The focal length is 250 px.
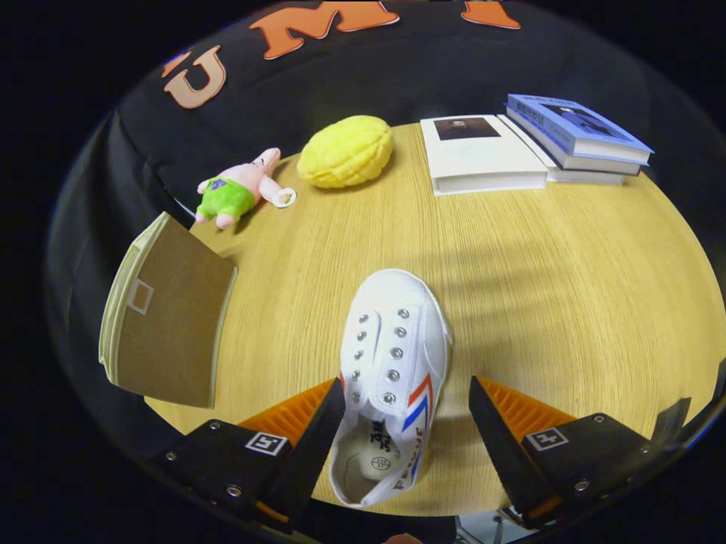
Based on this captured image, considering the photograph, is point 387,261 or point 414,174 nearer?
point 387,261

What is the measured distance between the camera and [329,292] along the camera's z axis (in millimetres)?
282

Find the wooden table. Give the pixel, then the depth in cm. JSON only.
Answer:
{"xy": [557, 287], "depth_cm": 18.1}

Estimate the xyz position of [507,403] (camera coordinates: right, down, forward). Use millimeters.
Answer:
(71, 77, 93)

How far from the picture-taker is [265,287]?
33.4cm

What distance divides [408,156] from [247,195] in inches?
12.55

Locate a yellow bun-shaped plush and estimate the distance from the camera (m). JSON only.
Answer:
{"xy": [345, 151], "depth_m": 0.318}

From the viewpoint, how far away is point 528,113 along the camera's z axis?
260 mm

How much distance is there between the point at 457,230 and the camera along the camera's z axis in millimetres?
265

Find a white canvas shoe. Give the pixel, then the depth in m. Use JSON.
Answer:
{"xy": [392, 355], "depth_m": 0.155}

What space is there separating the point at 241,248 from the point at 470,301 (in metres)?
0.40

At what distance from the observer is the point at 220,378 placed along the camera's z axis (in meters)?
0.28

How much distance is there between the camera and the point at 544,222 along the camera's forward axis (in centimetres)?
22.6

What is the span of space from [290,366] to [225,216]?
0.35 m

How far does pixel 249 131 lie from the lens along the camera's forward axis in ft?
2.05

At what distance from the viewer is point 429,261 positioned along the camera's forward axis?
0.837 ft

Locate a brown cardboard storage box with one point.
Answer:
(168,325)

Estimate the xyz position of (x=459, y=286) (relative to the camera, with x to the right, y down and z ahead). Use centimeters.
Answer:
(9.1, 1.6, 22.4)

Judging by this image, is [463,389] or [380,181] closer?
[463,389]

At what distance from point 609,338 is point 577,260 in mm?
101

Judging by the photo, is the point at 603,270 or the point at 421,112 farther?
the point at 421,112
